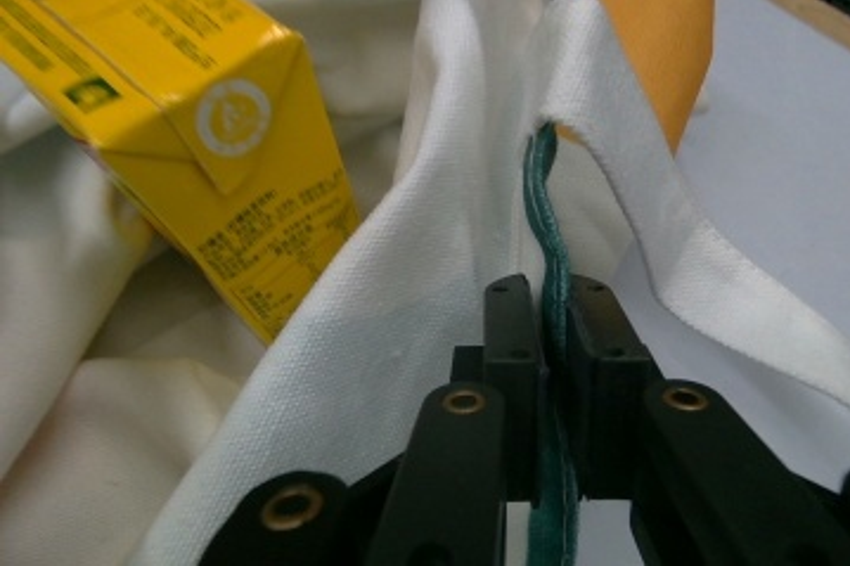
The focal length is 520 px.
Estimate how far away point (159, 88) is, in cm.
8.5
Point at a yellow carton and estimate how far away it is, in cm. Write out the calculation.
Location: (188, 140)
Edge pixels: (124, 181), (289, 28)
Apparent size = sqrt((289 - 124)^2 + (181 - 28)^2) = 225 px
Real size ≈ 3.9 cm
Depth = focal length * real size / apparent size = 520 * 3.9 / 225 = 9.0 cm
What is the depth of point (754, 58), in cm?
26.4
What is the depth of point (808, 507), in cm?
5.0
